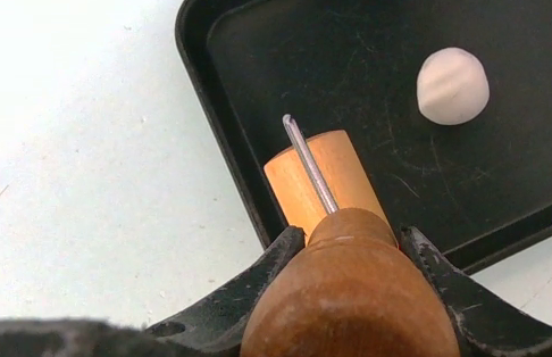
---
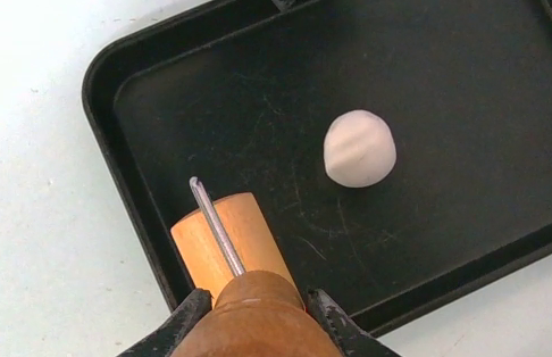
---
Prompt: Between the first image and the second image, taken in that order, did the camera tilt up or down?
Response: up

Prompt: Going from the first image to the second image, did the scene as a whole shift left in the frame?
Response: yes

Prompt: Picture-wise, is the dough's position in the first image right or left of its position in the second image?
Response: right

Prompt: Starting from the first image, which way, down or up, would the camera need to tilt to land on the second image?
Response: up

